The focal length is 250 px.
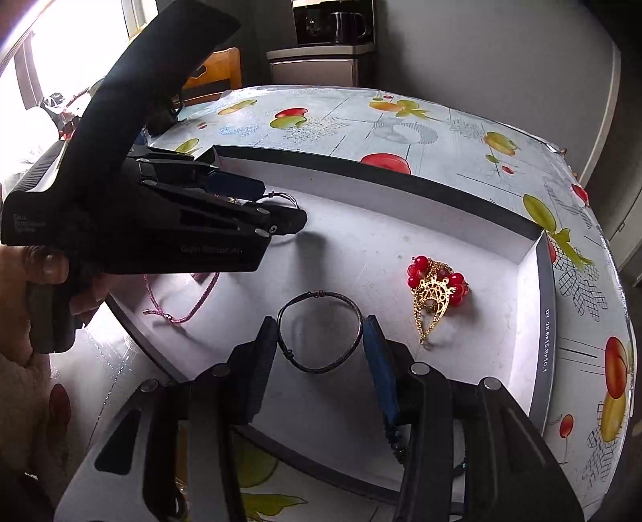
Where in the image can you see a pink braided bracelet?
(192, 309)

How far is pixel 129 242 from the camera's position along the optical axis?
0.066 m

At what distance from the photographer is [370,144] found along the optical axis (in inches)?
10.25

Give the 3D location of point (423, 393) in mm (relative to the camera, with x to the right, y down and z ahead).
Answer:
(32, 39, 62)

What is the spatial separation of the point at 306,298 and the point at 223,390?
87mm

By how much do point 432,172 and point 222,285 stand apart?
22.0 centimetres

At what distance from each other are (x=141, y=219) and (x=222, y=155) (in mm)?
180

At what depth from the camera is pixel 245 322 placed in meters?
0.143

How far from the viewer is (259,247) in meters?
0.106

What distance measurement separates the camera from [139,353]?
0.445 feet

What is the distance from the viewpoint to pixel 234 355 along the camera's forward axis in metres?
0.084

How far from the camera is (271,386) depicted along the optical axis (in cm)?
11.9

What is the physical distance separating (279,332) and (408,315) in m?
0.075

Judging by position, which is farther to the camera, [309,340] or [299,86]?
[299,86]

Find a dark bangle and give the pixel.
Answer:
[321, 295]

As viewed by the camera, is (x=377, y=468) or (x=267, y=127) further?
(x=267, y=127)

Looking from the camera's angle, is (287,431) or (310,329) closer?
(287,431)

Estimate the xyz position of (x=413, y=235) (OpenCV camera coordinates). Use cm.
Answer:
(6.9, -2.0, 16.9)

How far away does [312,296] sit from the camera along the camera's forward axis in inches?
5.83
